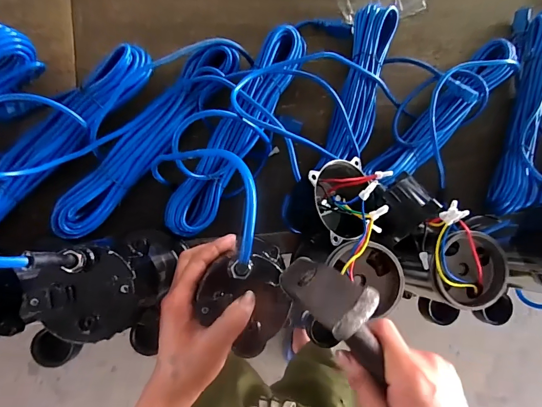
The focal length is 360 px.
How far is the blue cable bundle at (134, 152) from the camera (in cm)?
51.3
